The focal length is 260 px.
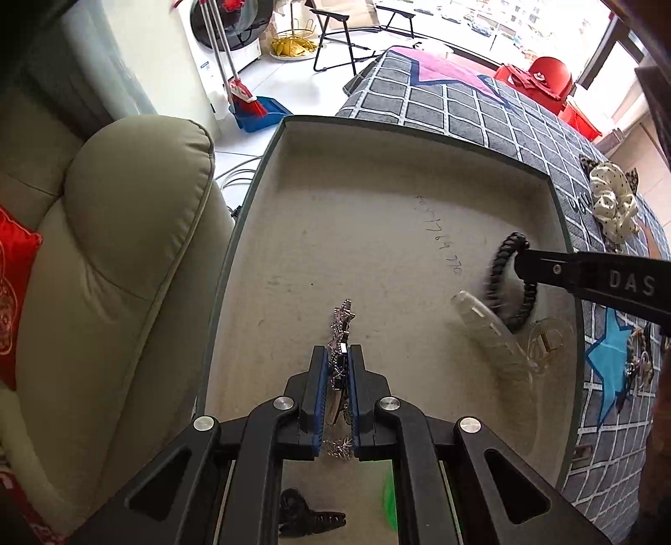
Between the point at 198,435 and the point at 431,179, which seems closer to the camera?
the point at 198,435

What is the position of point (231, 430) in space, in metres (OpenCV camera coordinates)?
(-0.034, 0.047, 0.069)

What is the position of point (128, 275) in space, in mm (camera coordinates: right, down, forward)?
(-264, -14, 247)

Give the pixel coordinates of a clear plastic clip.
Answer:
(491,331)

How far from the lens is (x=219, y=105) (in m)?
0.857

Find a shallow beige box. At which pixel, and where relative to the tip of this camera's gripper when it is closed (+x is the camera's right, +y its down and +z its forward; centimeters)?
(357, 235), offset (1.2, -6.5, 2.3)

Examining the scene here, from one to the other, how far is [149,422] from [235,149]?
100.4cm

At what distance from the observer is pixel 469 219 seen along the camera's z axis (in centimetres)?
16.0

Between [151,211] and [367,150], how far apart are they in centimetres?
26.4

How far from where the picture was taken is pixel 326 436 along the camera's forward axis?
0.118 m

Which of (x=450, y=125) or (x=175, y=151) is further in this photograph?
(x=175, y=151)

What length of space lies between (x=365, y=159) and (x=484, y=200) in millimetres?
95

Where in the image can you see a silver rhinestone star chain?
(342, 325)

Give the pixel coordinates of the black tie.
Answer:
[495, 289]

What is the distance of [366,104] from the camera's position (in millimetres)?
203

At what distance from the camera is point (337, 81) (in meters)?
1.068

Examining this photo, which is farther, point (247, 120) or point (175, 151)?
point (247, 120)

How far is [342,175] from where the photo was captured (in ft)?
0.544

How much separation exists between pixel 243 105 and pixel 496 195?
1.056 meters

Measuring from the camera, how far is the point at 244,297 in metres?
0.133

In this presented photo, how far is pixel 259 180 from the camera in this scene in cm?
13.4
